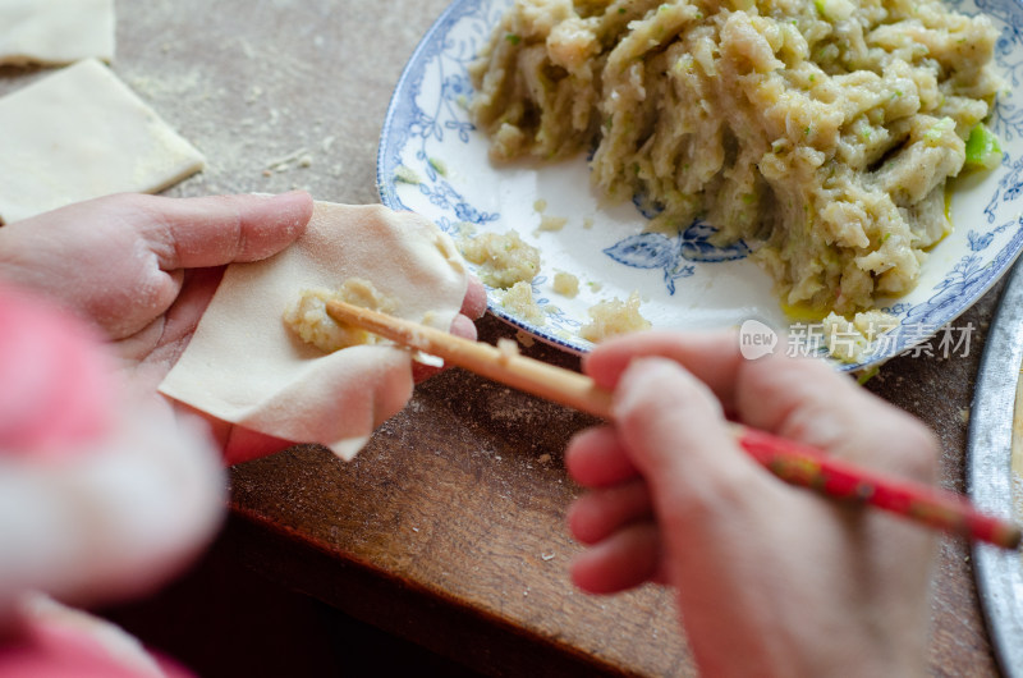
Can you estimate how far the raw dough wrapper at <298, 371> is from the spot at <558, 555>? 92 mm.
Check whether the distance from the camera to the raw dough wrapper at <298, 371> is below 100 mm. (Y/N) N.
What distance is the spot at <558, 555> from the camera at? 321 mm.
Range to the spot at <574, 187>? 416 mm.
